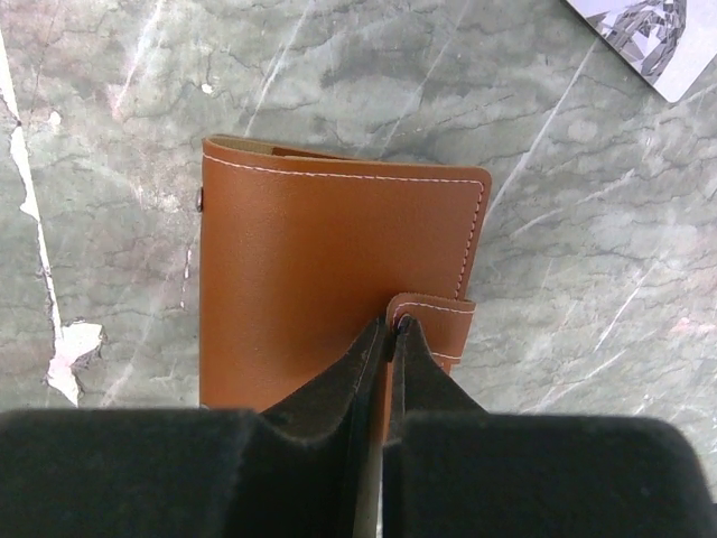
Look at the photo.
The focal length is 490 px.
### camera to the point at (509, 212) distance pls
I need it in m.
roughly 0.155 m

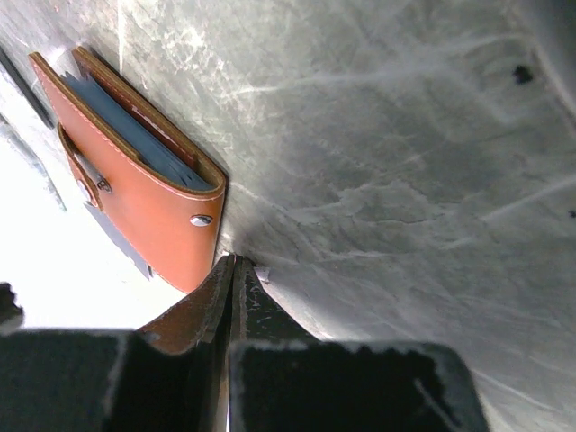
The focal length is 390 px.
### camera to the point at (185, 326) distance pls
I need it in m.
roughly 0.079 m

